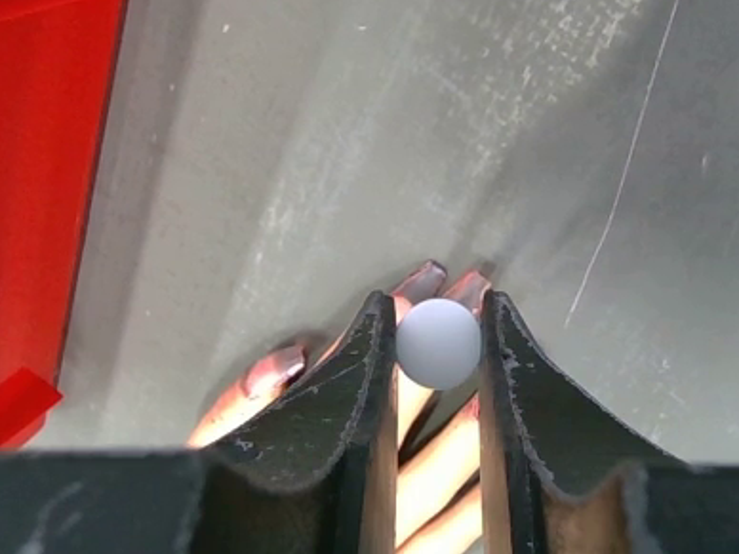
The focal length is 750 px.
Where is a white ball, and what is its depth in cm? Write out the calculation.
Pixel: (440, 341)
Opposite edges: (439, 297), (439, 391)
Span in pixels = 391 - 297 = 94 px
True span ≈ 1.7 cm
Distance = focal length × true span / span in pixels = 750 × 1.7 / 94 = 13.6 cm
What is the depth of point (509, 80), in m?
0.163
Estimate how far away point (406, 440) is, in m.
0.209
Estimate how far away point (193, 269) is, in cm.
23.1
